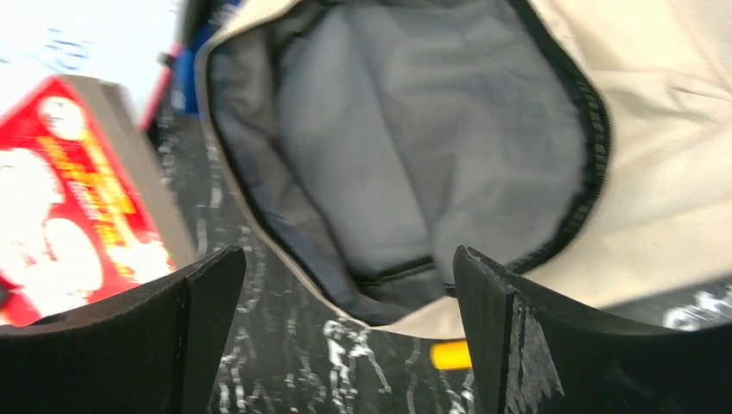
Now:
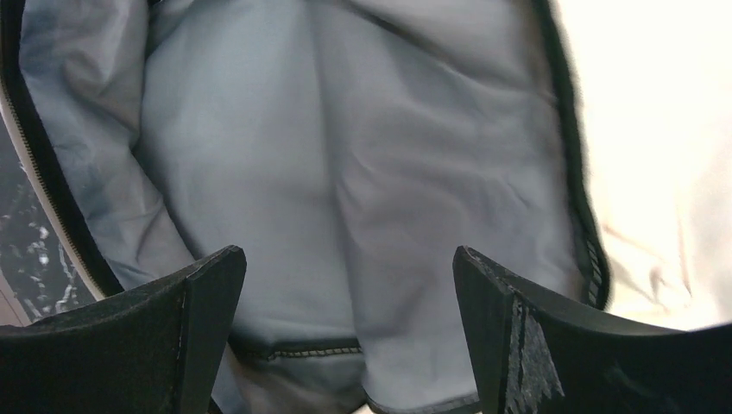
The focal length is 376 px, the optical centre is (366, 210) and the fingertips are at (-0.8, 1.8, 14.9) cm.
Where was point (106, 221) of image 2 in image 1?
[262, 187]
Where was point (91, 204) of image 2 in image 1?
[252, 178]
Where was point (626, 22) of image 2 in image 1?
out of view
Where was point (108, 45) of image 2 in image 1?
[252, 90]
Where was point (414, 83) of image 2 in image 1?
[413, 27]
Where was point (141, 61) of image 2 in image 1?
[272, 96]
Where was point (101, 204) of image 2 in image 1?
[258, 179]
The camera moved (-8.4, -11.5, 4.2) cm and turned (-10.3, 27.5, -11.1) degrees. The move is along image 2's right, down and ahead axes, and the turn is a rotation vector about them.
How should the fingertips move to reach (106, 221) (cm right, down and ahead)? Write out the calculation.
Match in image 1: (262, 187)
Lens distortion: small
Corrected for the turn = (262, 187) rotated by (10.3, -27.5, 11.1) degrees = (25, 49)
Disparity in y = 49 - 221 = -172 px
Pixels from centre = 49 - 210 = -161 px
Depth = (focal length · move down - pixels from centre · move ahead) / disparity = (376 · (-11.5) - (-161) · 4.2) / (-172) = (-4324 - (-676.2)) / (-172) = -3647.8 / (-172) = 21.2 cm
Right of the camera ≈ -14.9 cm
Down from the camera ≈ 0.6 cm
Offset = (right, down, depth) - fingertips = (-14.9, 0.6, 21.2) - (-0.8, 1.8, 14.9) = (-14.1, -1.2, 6.3) cm
Would the fingertips close on that exact spot? no
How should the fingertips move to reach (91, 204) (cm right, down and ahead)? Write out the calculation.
Match in image 1: (252, 178)
Lens distortion: small
Corrected for the turn = (252, 178) rotated by (10.3, -27.5, 11.1) degrees = (8, 31)
Disparity in y = 31 - 204 = -173 px
Pixels from centre = 31 - 210 = -179 px
Depth = (focal length · move down - pixels from centre · move ahead) / disparity = (376 · (-11.5) - (-179) · 4.2) / (-173) = (-4324 - (-751.8)) / (-173) = -3572.2 / (-173) = 20.6 cm
Right of the camera ≈ -15.3 cm
Down from the camera ≈ -0.3 cm
Offset = (right, down, depth) - fingertips = (-15.3, -0.3, 20.6) - (-0.8, 1.8, 14.9) = (-14.5, -2.1, 5.7) cm
Would the fingertips close on that exact spot? no
